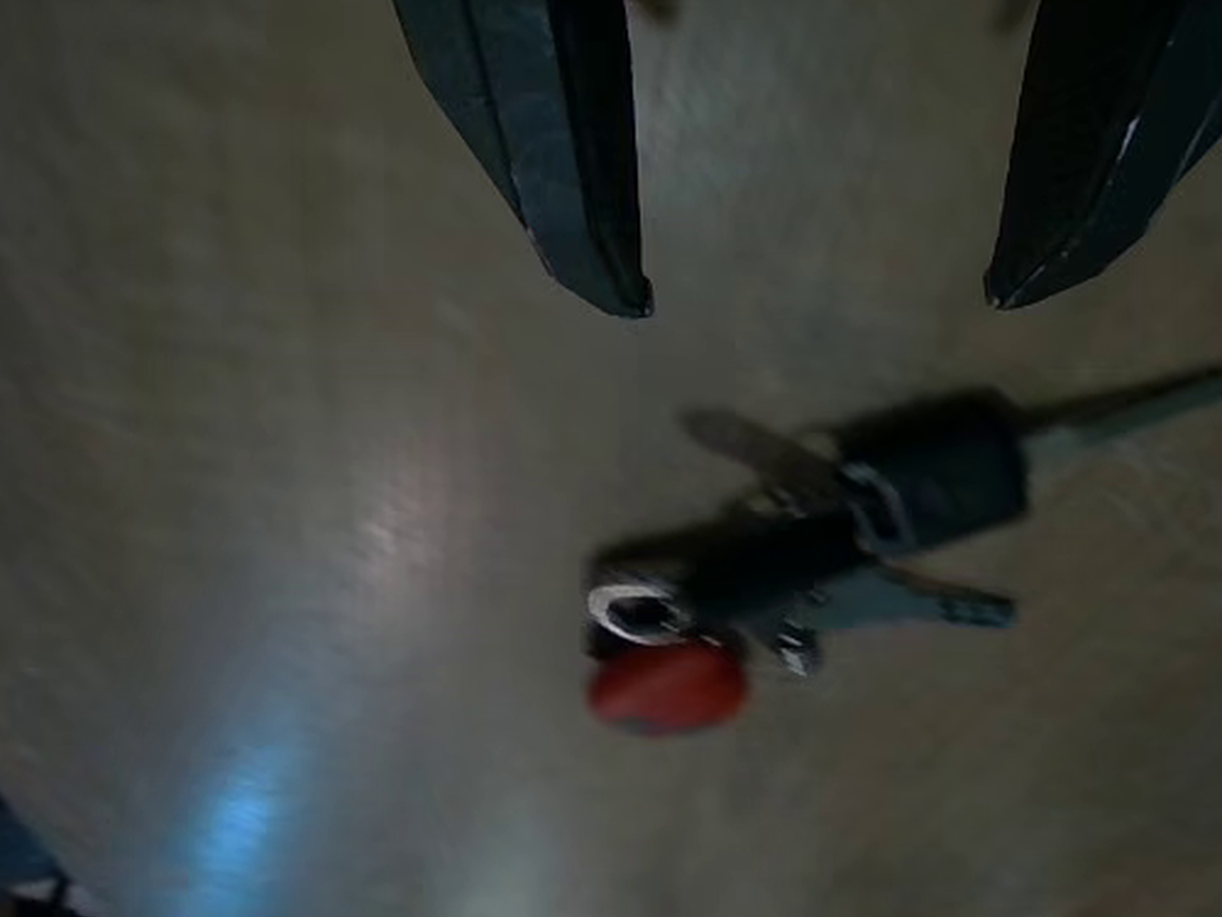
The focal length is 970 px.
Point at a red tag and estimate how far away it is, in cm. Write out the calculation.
Location: (690, 685)
Edge pixels: (589, 696), (747, 682)
Size in pixels = √((747 - 589)² + (696 - 682)²) = 159 px
Physical size ≈ 3.9 cm
Distance from the camera = focal length · physical size / size in pixels = 970 · 3.9 / 159 = 23.8 cm
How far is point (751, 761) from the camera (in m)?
0.31
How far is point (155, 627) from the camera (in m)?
0.24
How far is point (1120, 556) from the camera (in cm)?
21.2
